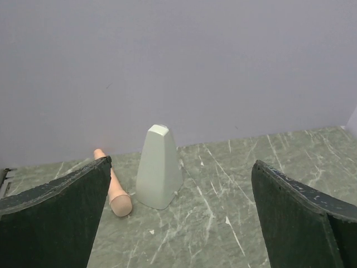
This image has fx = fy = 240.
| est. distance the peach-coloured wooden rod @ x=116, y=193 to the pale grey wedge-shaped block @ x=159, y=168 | 123 mm |
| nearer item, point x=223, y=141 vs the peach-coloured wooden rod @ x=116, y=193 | the peach-coloured wooden rod @ x=116, y=193 |
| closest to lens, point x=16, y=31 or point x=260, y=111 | point x=16, y=31 |
